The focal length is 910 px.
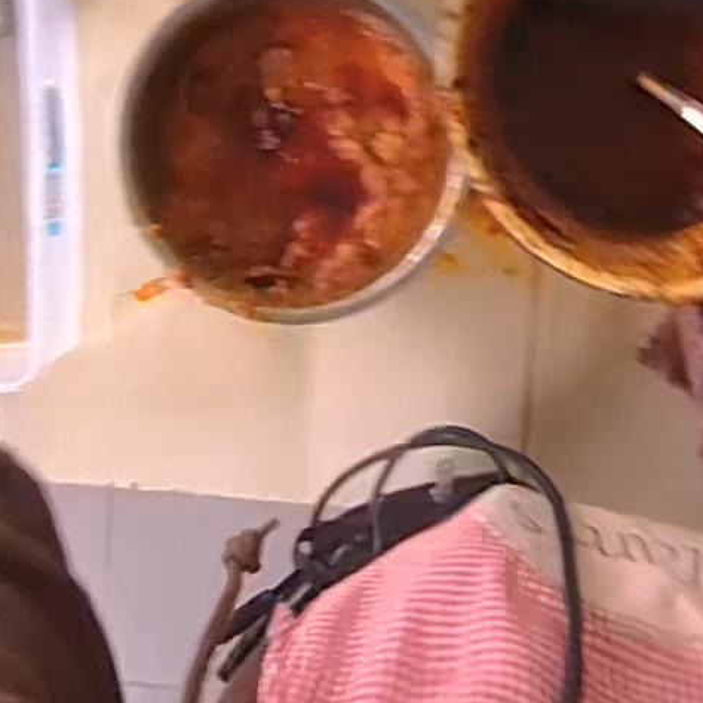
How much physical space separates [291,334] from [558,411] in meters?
0.190

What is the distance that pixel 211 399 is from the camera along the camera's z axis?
660 millimetres

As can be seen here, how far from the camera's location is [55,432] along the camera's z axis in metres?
0.652

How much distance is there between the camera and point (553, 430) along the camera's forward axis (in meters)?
0.627

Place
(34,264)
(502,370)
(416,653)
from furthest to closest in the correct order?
(502,370) > (34,264) > (416,653)

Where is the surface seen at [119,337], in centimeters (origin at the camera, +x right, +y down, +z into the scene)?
(-16.2, -1.2, 64.9)

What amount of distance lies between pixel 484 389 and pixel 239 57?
0.910ft

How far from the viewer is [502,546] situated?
0.359 m

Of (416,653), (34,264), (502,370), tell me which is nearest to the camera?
(416,653)

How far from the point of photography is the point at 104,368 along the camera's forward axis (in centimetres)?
65.1

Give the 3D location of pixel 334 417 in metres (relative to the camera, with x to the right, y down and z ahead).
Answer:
(-0.011, 0.044, 0.649)

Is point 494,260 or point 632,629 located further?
point 494,260

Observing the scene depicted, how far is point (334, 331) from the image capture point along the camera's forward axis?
640 mm

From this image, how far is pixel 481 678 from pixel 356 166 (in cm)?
35.2

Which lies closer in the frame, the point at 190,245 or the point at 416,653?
the point at 416,653

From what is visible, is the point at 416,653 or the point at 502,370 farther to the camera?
the point at 502,370

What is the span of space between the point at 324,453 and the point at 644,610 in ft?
1.076

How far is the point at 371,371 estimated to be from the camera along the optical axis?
642mm

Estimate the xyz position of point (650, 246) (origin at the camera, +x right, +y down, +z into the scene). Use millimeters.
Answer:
(180, -63, 542)

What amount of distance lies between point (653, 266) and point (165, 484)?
36.7 cm

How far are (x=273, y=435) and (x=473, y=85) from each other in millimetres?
283

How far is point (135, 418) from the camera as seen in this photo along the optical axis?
66.0 centimetres

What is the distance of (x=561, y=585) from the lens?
0.346 m
